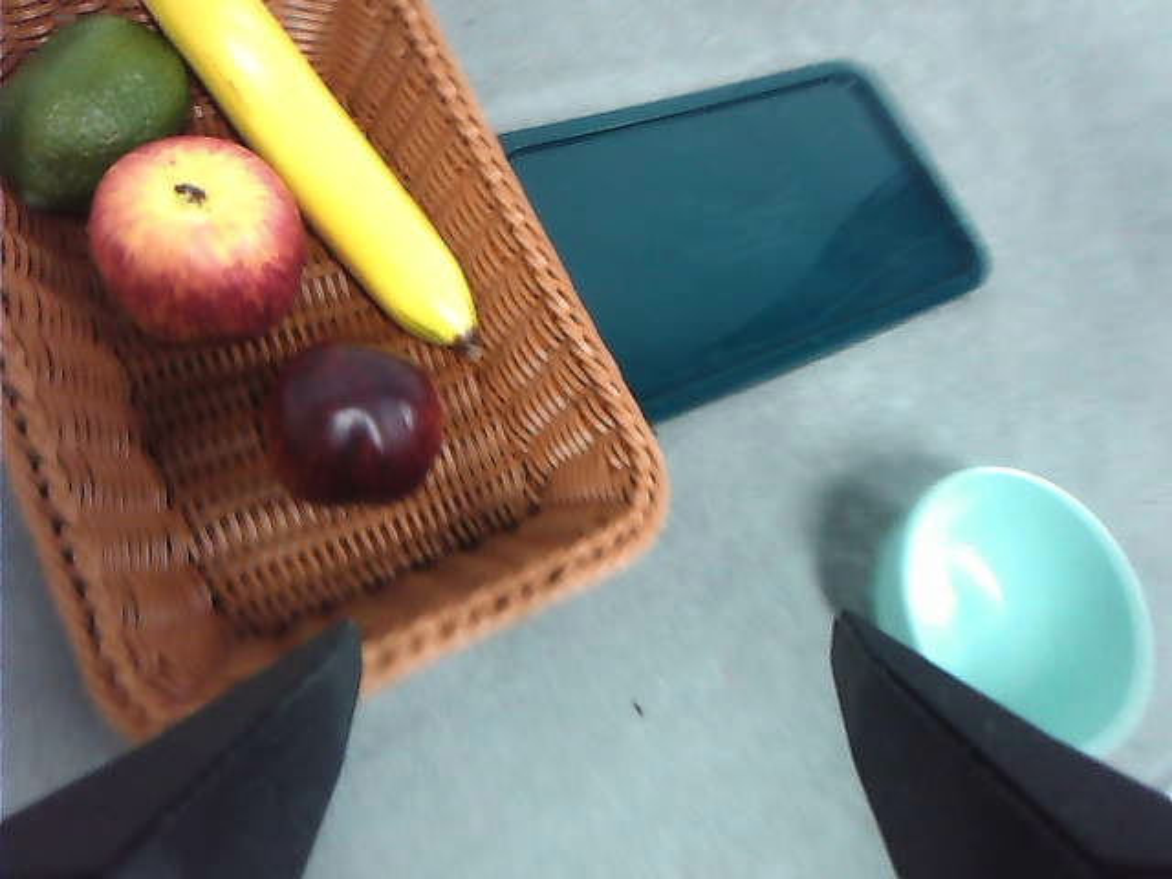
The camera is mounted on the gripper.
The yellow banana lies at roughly 31.4 cm from the camera.
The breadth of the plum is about 5.8 cm.
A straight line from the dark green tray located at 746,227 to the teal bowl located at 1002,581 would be 22.2 cm long.
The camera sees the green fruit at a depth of 29.7 cm.
